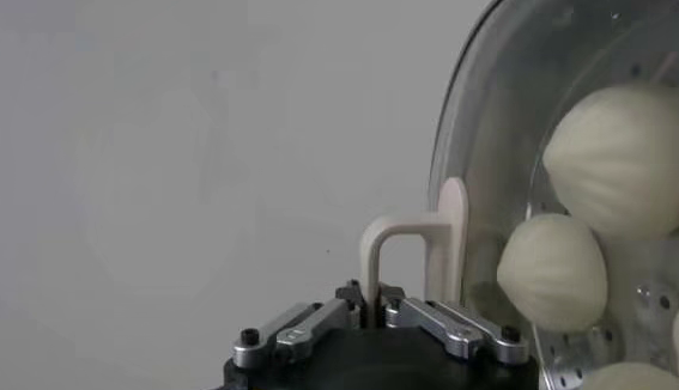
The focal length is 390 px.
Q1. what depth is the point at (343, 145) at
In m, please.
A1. Approximately 0.502 m

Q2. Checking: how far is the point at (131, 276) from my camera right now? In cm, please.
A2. Approximately 54.1 cm

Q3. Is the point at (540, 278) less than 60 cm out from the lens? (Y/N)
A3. Y

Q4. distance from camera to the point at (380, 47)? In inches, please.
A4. Approximately 19.0 in

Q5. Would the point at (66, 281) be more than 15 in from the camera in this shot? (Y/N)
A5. Y

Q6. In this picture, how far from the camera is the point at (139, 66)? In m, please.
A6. Approximately 0.502 m

